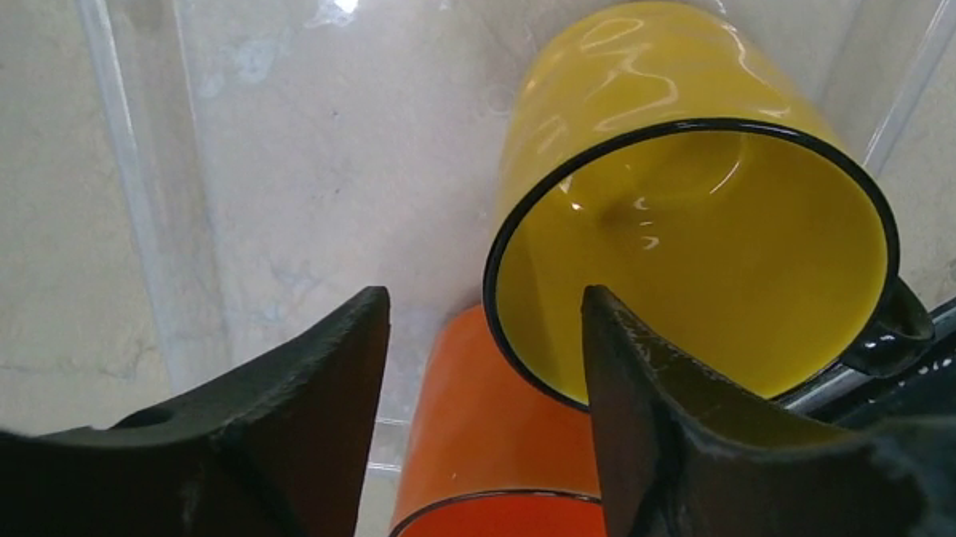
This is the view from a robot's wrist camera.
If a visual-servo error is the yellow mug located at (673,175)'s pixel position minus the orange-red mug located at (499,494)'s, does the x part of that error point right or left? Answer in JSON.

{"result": "right"}

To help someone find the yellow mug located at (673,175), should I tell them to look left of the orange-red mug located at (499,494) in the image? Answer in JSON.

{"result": "no"}

